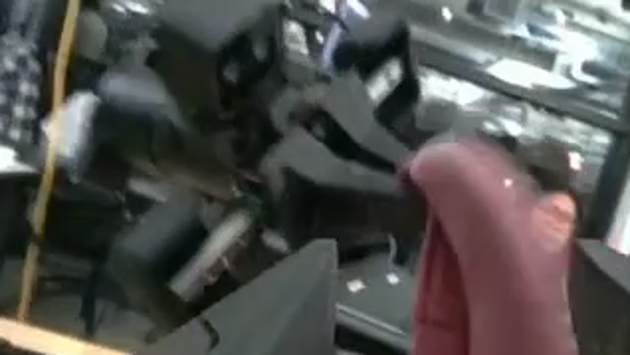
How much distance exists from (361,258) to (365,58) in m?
0.100

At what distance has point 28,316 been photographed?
2428 millimetres

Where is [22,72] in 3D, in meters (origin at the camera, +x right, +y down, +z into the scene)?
(-1.086, -0.398, 2.551)

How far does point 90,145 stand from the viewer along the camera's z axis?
0.368 m

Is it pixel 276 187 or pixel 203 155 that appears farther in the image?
pixel 203 155

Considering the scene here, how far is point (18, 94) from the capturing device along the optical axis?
2.535 meters

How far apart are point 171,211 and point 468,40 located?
9.552 feet

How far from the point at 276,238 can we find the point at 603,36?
303.7 cm

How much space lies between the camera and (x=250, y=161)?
0.299 m

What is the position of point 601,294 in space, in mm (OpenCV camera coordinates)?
(41, 17, 87)

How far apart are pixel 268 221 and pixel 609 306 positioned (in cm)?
20.8

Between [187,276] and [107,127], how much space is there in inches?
5.42

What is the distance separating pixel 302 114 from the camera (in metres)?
0.299

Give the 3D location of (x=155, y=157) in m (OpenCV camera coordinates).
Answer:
(-0.082, -0.011, 0.350)

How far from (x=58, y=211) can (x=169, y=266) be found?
2469mm

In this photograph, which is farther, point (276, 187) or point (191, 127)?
point (191, 127)

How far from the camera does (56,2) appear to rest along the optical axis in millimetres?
2936

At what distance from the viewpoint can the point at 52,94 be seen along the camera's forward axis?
8.541 ft

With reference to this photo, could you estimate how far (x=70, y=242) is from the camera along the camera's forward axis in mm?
2573

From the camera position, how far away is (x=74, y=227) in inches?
102.06
